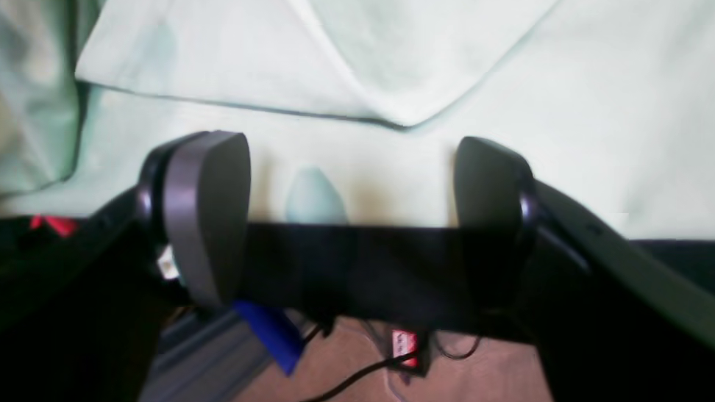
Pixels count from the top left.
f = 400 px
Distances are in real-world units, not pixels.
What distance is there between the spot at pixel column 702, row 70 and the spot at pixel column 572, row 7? About 0.036 m.
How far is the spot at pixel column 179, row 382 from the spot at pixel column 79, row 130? About 0.171 m.
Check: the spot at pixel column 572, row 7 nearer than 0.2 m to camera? Yep.
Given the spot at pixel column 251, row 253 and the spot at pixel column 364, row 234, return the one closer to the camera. The spot at pixel column 364, row 234.
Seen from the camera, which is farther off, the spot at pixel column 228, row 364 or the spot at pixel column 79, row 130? The spot at pixel column 228, row 364.
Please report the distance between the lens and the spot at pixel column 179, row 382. About 0.264 m.
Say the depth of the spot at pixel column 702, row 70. About 0.105 m.
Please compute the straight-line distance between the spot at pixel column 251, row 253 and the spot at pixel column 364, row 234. About 0.054 m.
